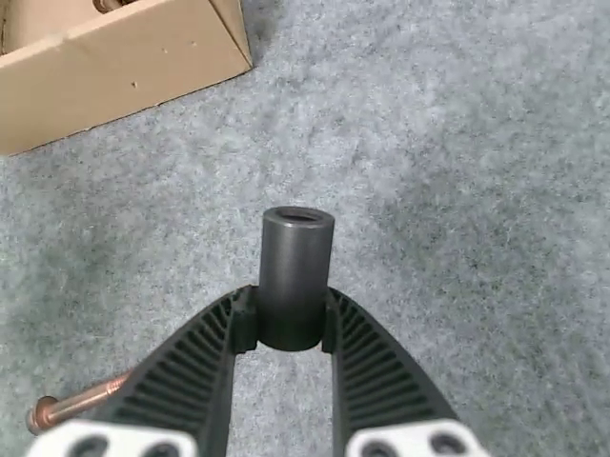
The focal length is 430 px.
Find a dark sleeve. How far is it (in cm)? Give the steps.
Location: (294, 275)
Edge pixels: (289, 350), (299, 207)
Span in pixels = sqrt((299 - 289)^2 + (350 - 207)^2) = 143 px
True span ≈ 4.2 cm
Distance from the camera = focal length * true span / span in pixels = 430 * 4.2 / 143 = 12.6 cm
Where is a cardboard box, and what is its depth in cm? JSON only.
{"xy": [125, 66], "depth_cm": 24.0}
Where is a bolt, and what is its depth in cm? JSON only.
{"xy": [75, 404], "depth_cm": 22.4}
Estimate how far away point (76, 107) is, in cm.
26.4
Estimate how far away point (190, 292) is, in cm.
23.7
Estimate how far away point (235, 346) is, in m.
0.114
